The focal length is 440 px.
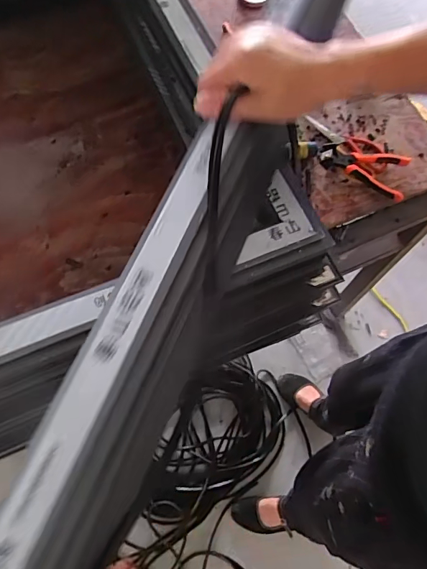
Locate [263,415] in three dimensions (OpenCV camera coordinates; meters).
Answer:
(0.156, 0.409, 1.380)

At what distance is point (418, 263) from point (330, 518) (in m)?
1.14

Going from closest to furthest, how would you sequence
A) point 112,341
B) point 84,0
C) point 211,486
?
point 112,341
point 84,0
point 211,486

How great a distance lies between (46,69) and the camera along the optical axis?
3.005 ft

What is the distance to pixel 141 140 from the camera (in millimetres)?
848

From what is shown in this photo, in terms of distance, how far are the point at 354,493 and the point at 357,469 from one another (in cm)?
2.8

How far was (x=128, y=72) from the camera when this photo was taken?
896 millimetres

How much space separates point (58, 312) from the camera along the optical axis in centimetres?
39.7

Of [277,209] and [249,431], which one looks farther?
[249,431]

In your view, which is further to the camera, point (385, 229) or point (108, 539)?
point (385, 229)

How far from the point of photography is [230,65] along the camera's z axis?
1.195 feet

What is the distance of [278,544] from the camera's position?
1.47m

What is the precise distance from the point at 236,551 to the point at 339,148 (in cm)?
132.8

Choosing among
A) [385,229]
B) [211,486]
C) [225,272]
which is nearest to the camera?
[225,272]

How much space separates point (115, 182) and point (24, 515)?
642 millimetres

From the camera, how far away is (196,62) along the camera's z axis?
20.71 inches

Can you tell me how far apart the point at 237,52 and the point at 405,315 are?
1354 mm

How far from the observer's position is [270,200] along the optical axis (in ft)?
1.48

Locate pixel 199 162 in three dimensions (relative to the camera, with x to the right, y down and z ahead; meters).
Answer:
(-0.012, -0.101, 0.366)

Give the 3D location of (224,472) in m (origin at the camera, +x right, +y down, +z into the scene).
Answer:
(0.032, 0.546, 1.284)

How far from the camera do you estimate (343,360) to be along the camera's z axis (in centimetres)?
146.0

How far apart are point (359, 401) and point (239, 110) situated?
1.878 ft

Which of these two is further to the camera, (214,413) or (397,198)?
(214,413)
